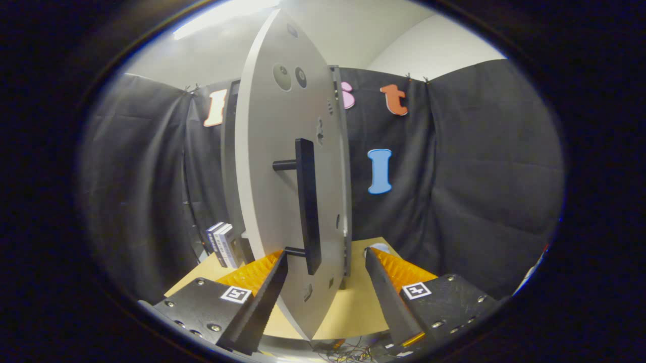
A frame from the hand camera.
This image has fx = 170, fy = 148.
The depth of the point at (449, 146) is 86.9 centimetres.
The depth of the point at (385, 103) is 89.2 centimetres.
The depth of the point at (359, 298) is 49.6 centimetres.
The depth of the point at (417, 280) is 8.4 centimetres.
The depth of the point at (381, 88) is 86.6 centimetres.
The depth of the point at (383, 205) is 102.4 centimetres.
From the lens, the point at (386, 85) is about 86.7 centimetres away.
